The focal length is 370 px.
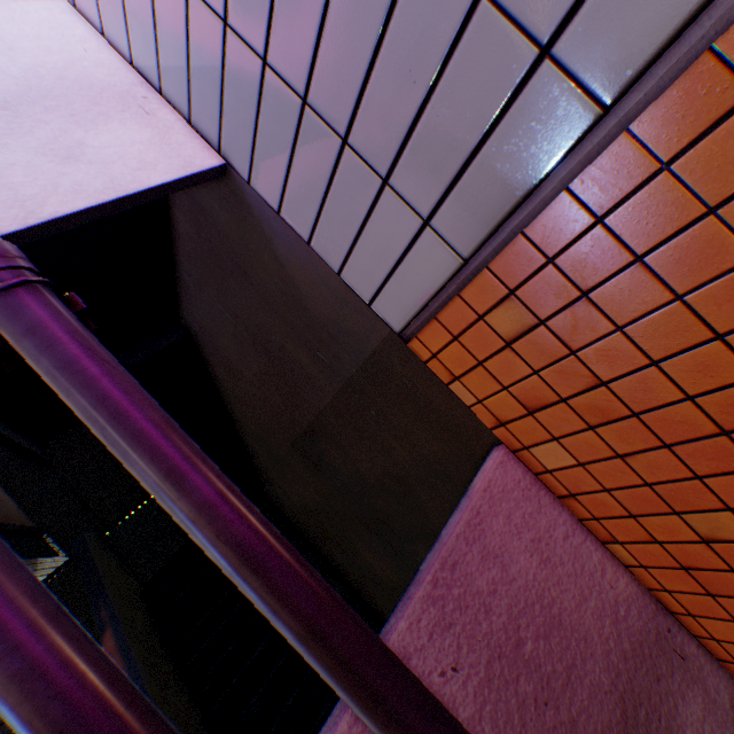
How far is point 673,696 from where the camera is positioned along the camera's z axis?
203cm

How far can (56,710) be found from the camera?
89cm

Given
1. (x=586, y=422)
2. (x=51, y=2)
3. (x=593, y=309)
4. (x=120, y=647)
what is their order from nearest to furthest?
(x=593, y=309) < (x=586, y=422) < (x=51, y=2) < (x=120, y=647)

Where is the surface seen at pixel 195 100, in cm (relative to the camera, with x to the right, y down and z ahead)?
(-104, -162, 224)

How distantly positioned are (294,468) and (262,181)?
13.9 feet

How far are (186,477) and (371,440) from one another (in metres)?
2.34

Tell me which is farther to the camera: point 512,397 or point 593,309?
point 512,397

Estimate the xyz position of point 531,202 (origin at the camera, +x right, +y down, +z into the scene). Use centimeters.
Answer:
(64, -64, 143)

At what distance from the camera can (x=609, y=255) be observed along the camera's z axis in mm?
1350

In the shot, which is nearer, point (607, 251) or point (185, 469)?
point (185, 469)

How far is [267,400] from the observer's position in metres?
4.54

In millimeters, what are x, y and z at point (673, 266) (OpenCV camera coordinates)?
(1046, -342, 1251)

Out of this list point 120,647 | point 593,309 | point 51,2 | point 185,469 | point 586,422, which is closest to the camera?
point 185,469

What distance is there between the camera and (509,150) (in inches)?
53.3

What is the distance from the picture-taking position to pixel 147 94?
237 centimetres

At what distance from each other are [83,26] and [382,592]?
791cm

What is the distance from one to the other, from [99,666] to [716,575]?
2.68m

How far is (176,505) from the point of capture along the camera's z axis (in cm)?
118

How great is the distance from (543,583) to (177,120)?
3.56m

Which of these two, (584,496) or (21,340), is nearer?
(21,340)

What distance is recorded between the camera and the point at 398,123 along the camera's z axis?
1550 mm

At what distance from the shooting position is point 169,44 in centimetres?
210

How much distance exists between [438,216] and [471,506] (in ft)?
5.02
